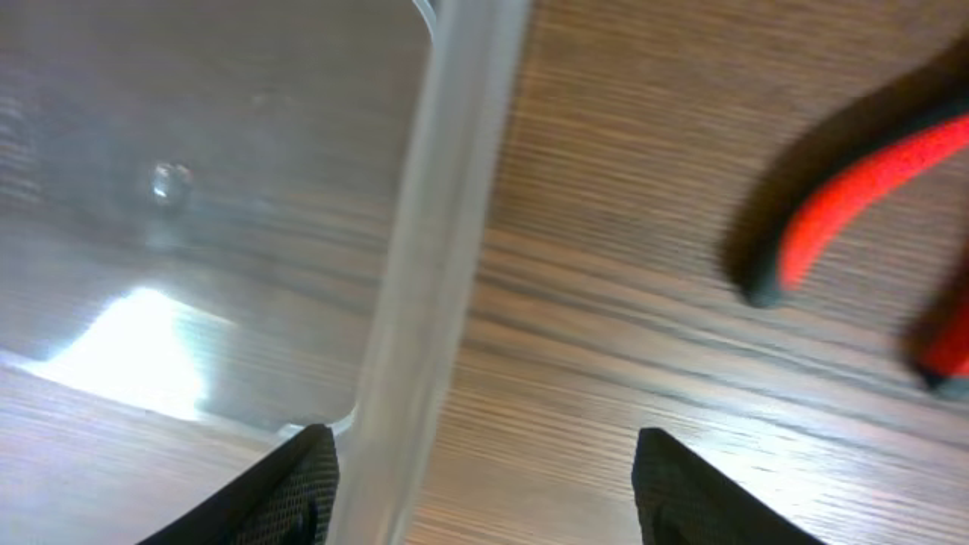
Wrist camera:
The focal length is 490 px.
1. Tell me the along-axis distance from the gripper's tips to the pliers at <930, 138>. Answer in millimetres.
The forward offset of the pliers at <930, 138> from the gripper's fingertips along the gripper's pointing direction is 46 mm.
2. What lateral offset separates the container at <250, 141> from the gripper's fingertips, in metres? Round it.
Lining my fingers up with the container at <250, 141> takes a sideways move of 0.07 m left.
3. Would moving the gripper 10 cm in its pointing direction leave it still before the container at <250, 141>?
no
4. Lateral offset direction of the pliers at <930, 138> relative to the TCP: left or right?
Relative to the gripper, the pliers at <930, 138> is on the right.
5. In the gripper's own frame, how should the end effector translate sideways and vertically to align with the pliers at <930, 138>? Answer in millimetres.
To line the gripper up with the pliers at <930, 138> in its own frame, it should move 106 mm right and 52 mm up.
